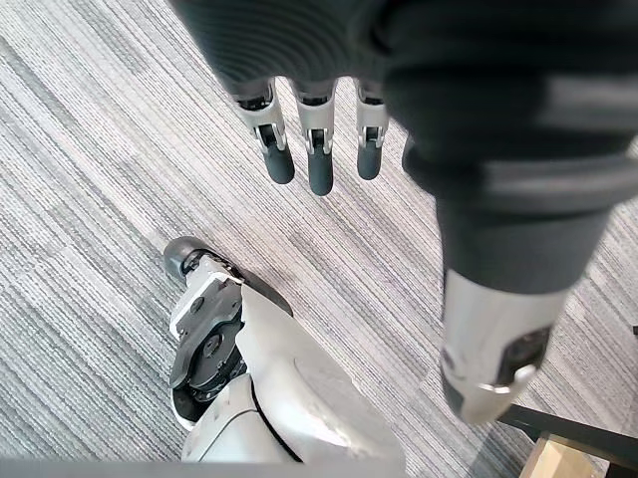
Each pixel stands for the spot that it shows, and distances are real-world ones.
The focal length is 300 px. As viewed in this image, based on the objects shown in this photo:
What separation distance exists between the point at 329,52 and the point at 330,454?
11.9 cm

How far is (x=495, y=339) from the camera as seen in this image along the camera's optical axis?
7.2 cm

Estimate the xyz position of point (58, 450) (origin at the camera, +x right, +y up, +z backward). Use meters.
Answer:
(-0.339, -0.255, -0.373)

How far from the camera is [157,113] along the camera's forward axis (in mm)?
467

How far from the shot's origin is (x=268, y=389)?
0.377ft

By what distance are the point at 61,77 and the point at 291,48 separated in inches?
22.50

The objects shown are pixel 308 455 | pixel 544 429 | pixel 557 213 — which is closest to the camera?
pixel 557 213

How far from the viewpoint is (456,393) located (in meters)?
0.090

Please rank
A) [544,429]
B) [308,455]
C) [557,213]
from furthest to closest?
[544,429] > [308,455] > [557,213]

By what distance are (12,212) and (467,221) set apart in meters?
0.576

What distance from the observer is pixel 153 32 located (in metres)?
0.486

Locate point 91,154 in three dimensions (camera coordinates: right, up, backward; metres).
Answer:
(-0.344, 0.135, -0.439)

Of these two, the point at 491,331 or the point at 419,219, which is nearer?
the point at 491,331

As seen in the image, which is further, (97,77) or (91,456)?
(97,77)

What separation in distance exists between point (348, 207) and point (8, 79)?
20.88 inches

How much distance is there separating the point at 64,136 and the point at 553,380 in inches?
34.84

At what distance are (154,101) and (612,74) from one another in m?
0.564

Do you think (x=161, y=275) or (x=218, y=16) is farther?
(x=161, y=275)

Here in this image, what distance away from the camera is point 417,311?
19.90 inches

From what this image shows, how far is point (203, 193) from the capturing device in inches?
18.28

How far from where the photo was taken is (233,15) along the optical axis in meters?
0.067

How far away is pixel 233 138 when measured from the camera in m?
0.490

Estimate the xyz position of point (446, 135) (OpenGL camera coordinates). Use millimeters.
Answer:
(24, 22, -60)
